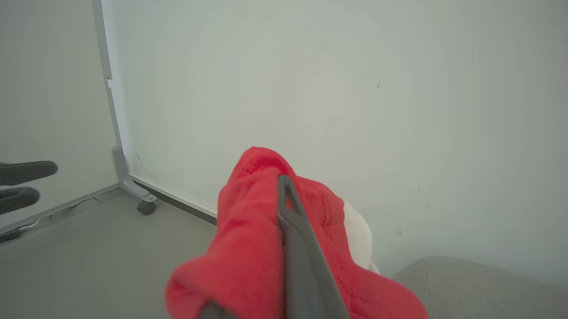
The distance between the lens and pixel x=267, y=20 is 19.6 in.
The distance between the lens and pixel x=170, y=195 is 34.5 in.
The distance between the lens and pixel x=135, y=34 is 26.8 in.
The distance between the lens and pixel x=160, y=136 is 31.6 in.
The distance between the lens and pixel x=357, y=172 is 20.9 in.
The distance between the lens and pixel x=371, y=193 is 21.1 in.
